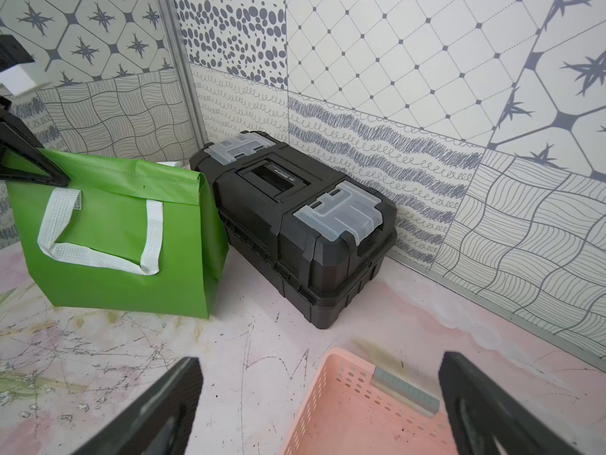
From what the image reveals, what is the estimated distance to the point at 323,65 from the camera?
486 millimetres

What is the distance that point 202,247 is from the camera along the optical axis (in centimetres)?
36.9

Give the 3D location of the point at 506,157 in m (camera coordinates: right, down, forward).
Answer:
(0.312, -0.100, 0.367)

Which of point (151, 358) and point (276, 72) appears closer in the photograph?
point (151, 358)

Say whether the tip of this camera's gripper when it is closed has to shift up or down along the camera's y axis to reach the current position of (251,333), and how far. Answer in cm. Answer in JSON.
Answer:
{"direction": "down", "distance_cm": 12.1}

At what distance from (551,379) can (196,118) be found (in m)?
1.03

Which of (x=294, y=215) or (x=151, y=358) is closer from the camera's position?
(x=294, y=215)

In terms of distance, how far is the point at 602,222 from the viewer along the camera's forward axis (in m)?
0.33

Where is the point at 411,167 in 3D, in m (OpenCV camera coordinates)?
(0.207, -0.108, 0.469)

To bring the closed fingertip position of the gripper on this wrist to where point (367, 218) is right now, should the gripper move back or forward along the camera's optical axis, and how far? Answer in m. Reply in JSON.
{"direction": "forward", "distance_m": 0.283}

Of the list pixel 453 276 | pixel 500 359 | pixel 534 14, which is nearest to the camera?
pixel 534 14

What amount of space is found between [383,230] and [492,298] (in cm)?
29.9

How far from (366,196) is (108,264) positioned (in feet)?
1.28

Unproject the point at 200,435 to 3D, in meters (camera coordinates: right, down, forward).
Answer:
(-0.134, 0.257, 0.353)

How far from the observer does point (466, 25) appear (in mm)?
325

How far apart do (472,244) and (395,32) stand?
1.221 ft

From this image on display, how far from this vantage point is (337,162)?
1.896 ft

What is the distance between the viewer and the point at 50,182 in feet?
1.11

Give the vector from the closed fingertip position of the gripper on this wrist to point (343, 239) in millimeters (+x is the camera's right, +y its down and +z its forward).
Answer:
(51, -34, 253)

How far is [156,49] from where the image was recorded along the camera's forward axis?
706 millimetres

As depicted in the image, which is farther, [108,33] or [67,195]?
[108,33]

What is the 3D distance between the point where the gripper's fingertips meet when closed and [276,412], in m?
0.34

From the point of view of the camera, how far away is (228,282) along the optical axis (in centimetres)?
52.6

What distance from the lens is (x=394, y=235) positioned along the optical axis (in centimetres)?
45.3

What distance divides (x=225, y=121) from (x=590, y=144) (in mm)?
790

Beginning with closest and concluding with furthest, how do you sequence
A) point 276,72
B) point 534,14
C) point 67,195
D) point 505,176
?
point 534,14 < point 67,195 < point 505,176 < point 276,72

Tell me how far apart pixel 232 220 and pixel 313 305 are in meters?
0.22
